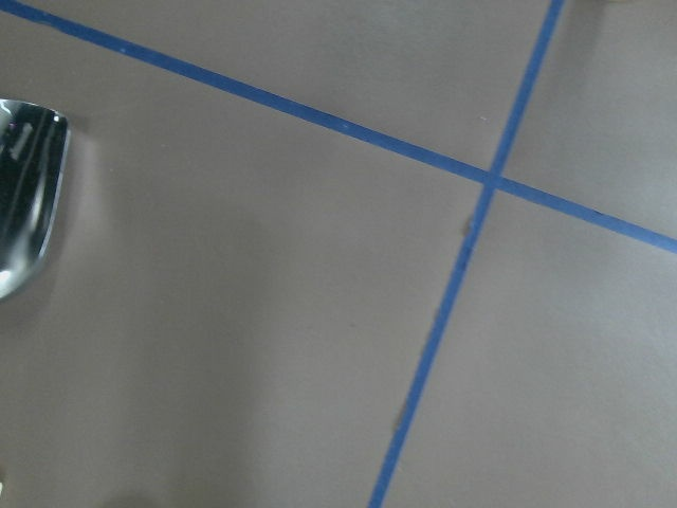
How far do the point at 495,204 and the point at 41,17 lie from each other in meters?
0.36

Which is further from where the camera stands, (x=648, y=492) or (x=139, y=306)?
(x=648, y=492)

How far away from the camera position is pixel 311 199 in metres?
0.36

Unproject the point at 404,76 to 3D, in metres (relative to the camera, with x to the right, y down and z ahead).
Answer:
(0.048, -0.131, 0.365)

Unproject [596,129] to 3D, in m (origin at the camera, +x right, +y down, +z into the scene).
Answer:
(0.197, -0.094, 0.375)

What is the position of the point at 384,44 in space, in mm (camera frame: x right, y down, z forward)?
(33, -154, 363)

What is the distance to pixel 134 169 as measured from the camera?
0.35m

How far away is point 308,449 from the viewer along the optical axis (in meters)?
0.37

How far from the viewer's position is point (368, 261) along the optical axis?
0.37 m

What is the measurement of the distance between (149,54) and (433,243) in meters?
0.25

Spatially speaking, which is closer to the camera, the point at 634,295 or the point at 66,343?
the point at 66,343

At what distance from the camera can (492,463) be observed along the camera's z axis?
37.7cm

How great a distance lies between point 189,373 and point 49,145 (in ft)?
0.62

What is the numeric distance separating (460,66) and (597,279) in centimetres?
19.5

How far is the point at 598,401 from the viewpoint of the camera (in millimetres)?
382

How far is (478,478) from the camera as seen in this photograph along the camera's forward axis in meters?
0.38

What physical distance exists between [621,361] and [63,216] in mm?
435

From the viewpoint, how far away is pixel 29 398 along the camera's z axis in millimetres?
354

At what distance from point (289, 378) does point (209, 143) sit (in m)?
0.18

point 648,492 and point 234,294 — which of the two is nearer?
point 234,294

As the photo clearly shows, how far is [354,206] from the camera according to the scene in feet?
1.20
